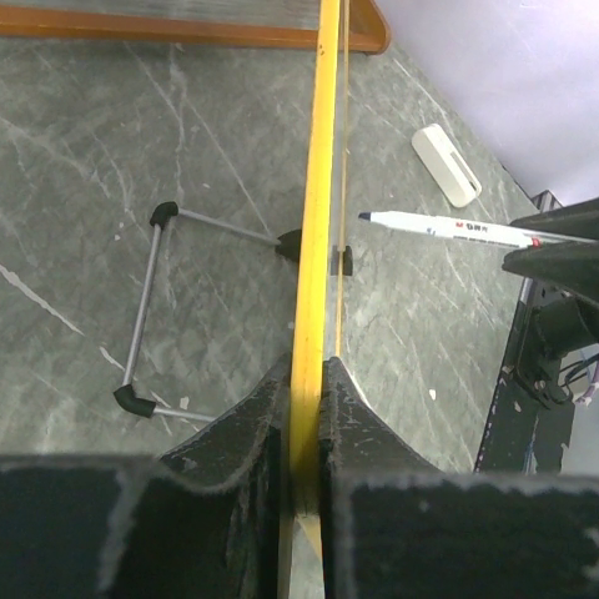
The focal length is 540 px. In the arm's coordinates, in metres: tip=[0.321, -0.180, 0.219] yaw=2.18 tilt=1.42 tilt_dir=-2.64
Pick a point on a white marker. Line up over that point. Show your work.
White marker: at (447, 227)
Going straight down, the gripper lands at: (96, 480)
Offset right in the image ≈ 0.077 m
Offset up in the image ≈ 0.089 m
Image right, in the arm's axes = (cos(yaw), sin(yaw)) = (cos(2.18), sin(2.18)) = (-0.572, 0.820)
Image up, in the arm's axes = (-sin(yaw), cos(yaw)) = (-0.820, -0.572)
Move = offset right × image right + offset up × image up = 0.077 × (-0.572, 0.820) + 0.089 × (-0.820, -0.572) = (-0.117, 0.012) m
Goal = tip + move = (0.321, -0.180) + (-0.117, 0.012) = (0.204, -0.168) m
Distance to move = √((-0.117)² + 0.012²) = 0.118 m
Lined up before moving (within 0.02 m)? 0.118 ≥ 0.02, so no
